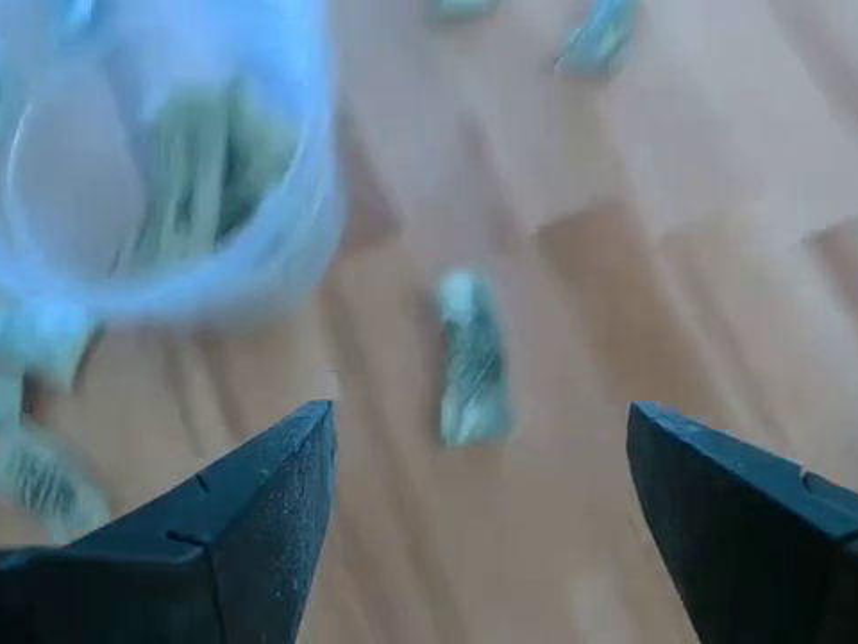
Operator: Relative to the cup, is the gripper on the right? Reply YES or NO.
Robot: YES.
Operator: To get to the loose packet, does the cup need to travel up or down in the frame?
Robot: Down.
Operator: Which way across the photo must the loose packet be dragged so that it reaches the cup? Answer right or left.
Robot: Left.
